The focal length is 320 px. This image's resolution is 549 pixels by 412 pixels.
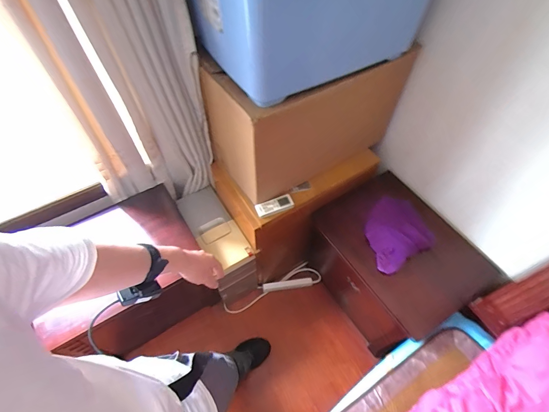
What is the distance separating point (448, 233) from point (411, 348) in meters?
0.462

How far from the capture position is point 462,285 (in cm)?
114.1

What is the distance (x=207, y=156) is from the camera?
1.154m

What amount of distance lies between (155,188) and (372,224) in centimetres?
83.3

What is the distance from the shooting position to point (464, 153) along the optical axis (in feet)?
3.641

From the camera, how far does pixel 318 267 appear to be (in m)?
1.513

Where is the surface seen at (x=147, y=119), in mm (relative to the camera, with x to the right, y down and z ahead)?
(-428, -292, 1065)

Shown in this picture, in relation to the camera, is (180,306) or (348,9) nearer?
(348,9)

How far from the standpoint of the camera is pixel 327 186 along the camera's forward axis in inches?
43.60

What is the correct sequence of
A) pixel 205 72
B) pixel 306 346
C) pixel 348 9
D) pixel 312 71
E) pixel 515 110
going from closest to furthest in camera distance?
1. pixel 348 9
2. pixel 312 71
3. pixel 205 72
4. pixel 515 110
5. pixel 306 346

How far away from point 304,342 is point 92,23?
1259 mm

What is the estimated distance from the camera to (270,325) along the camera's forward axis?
1332 mm

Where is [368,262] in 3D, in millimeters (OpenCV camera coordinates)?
(350, 212, 1176)

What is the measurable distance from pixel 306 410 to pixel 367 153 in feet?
3.416

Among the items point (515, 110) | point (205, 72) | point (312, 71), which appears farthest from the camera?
point (515, 110)

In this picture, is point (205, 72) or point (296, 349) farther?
point (296, 349)

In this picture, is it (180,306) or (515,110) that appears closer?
(515,110)

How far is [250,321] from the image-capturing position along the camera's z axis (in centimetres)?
135.9

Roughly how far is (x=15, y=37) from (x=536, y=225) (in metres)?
1.524

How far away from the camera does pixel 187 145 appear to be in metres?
1.183

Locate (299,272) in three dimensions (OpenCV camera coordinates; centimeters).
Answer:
(11.8, 31.7, 150.3)

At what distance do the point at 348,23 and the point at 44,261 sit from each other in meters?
0.692

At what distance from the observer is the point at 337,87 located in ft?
2.753
